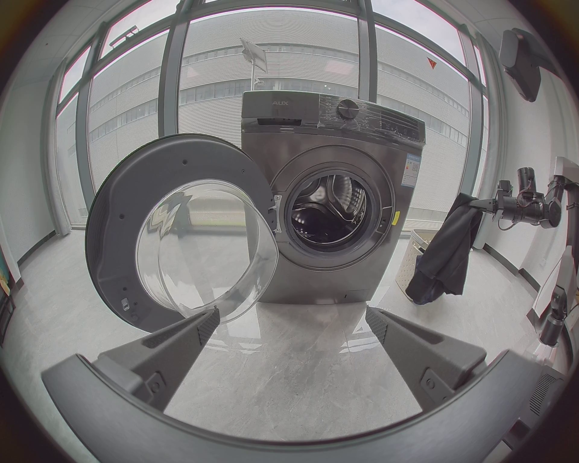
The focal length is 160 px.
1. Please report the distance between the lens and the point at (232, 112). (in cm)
Approximately 97 cm.
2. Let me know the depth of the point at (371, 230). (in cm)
It's 53 cm away.
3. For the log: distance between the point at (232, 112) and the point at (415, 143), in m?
Roughly 1.20 m in a straight line.
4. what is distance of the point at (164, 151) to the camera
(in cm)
That's 18 cm.
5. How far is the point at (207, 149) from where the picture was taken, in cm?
It's about 24 cm away.
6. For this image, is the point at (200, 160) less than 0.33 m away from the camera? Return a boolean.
true
